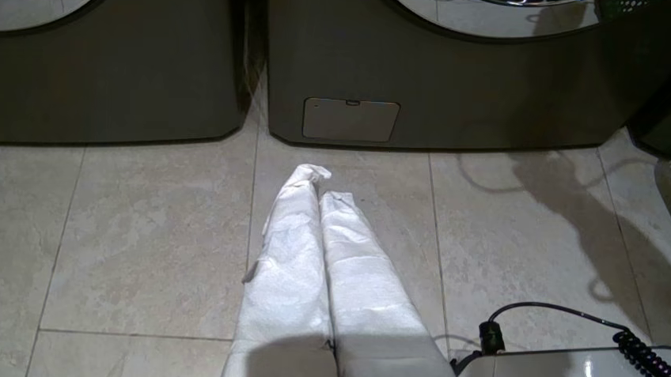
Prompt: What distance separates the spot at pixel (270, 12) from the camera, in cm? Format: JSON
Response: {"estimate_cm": 81.6}

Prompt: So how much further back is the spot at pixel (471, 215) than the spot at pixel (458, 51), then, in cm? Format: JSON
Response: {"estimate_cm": 18.2}

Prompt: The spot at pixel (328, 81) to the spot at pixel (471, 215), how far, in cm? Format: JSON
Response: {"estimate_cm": 38.2}

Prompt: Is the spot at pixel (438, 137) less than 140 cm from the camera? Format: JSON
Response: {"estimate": true}

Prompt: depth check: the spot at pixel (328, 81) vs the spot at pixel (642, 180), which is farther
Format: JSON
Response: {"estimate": "spot at pixel (642, 180)"}

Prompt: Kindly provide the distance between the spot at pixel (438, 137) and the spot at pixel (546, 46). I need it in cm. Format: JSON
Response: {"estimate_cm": 26.1}

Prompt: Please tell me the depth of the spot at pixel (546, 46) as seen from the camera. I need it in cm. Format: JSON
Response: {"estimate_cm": 85.6}

